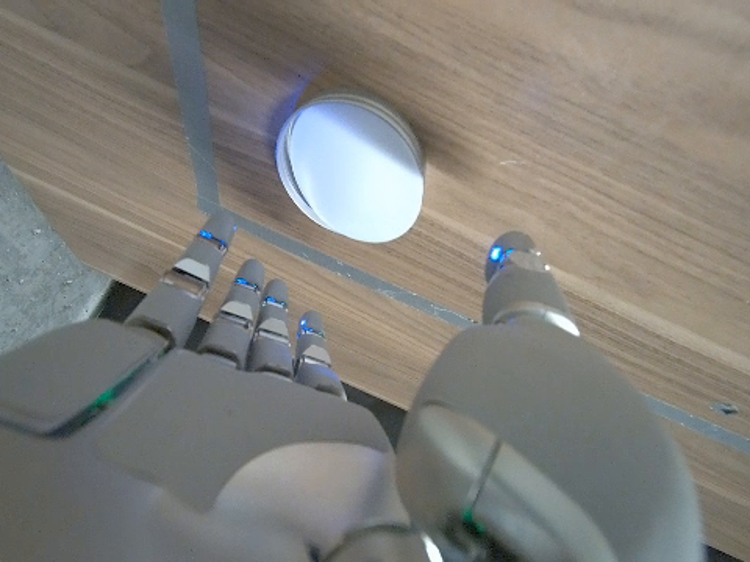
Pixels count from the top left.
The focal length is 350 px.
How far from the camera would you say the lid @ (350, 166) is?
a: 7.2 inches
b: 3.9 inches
a
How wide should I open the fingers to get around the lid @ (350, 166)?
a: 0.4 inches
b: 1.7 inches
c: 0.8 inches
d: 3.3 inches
d
